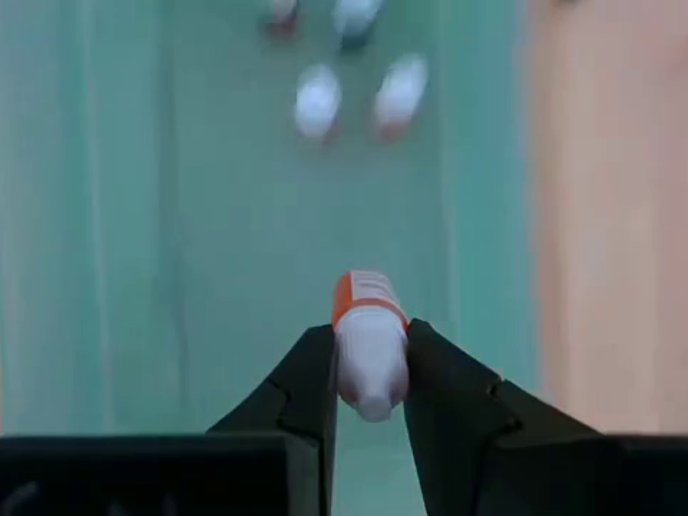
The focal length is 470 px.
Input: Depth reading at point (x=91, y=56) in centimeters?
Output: 21.0 cm.
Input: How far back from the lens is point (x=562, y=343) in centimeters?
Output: 23.5 cm.
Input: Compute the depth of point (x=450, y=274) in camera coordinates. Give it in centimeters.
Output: 22.9 cm.
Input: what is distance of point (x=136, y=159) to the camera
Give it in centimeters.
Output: 21.3 cm.
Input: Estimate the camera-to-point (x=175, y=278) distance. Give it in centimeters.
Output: 21.6 cm.
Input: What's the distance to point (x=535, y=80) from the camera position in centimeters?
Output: 23.2 cm.
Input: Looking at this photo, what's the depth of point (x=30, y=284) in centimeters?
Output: 20.8 cm.
